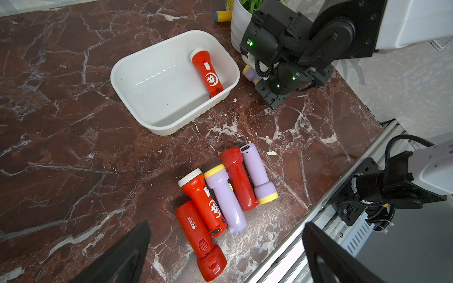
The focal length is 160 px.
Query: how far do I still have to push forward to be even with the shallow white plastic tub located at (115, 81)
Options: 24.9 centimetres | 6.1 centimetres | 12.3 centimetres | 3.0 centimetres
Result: 24.9 centimetres
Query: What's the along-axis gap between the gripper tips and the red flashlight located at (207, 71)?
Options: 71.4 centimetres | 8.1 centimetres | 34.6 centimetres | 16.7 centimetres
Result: 34.6 centimetres
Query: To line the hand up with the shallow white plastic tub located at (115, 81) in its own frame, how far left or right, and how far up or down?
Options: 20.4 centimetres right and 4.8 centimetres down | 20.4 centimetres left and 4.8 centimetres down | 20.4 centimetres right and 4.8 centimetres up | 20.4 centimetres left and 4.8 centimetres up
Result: 20.4 centimetres left and 4.8 centimetres up
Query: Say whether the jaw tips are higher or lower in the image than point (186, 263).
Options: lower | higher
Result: higher
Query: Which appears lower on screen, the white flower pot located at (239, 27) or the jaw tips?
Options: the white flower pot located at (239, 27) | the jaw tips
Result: the jaw tips
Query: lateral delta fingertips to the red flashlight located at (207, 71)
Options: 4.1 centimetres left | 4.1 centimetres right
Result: 4.1 centimetres left
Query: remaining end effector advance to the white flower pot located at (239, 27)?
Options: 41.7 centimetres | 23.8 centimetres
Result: 41.7 centimetres
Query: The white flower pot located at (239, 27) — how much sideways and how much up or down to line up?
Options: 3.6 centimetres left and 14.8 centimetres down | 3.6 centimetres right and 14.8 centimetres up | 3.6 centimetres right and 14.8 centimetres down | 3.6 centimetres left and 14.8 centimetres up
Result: 3.6 centimetres right and 14.8 centimetres up
